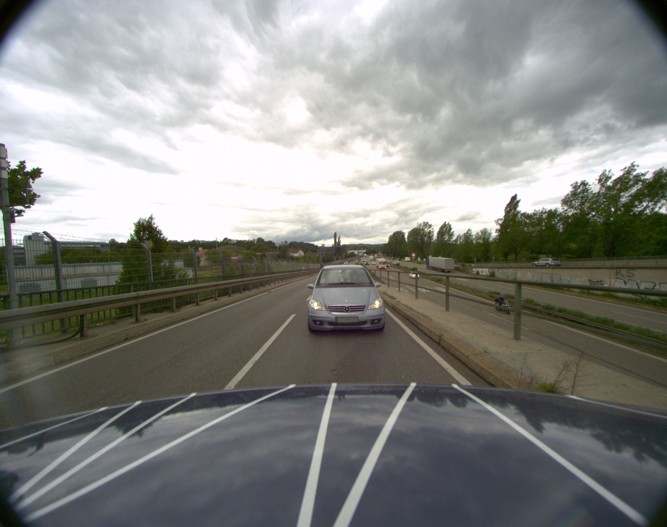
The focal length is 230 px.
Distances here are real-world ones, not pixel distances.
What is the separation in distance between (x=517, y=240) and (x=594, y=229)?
41.7ft

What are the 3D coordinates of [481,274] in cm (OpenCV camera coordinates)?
(3603, 202, 5765)

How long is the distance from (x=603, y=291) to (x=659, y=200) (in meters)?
30.0

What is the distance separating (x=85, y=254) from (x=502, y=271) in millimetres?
61068

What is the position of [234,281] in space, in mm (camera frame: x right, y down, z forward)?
(-5710, 887, 13342)

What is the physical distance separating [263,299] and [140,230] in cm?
631

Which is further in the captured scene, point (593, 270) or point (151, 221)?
point (593, 270)

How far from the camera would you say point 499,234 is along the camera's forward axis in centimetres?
6070

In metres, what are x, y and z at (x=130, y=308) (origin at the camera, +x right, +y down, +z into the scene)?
(-5.12, 1.07, 5.88)

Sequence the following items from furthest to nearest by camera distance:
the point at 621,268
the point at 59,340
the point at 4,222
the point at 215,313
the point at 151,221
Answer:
the point at 621,268 > the point at 151,221 > the point at 215,313 > the point at 59,340 > the point at 4,222

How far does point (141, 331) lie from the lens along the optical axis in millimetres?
5926

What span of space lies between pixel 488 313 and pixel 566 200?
6082 cm

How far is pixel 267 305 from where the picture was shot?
33.8ft

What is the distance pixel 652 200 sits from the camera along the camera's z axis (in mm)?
36696

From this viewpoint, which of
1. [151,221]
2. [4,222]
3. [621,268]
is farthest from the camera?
[621,268]

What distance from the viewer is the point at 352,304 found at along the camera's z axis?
5.09m

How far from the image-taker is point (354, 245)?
69.1 meters

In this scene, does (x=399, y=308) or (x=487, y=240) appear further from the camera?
(x=487, y=240)

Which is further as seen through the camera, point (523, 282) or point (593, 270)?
point (523, 282)

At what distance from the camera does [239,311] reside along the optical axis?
29.4 feet

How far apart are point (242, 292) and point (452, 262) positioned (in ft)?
206

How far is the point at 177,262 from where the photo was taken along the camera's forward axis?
29.9 ft

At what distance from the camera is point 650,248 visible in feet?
108
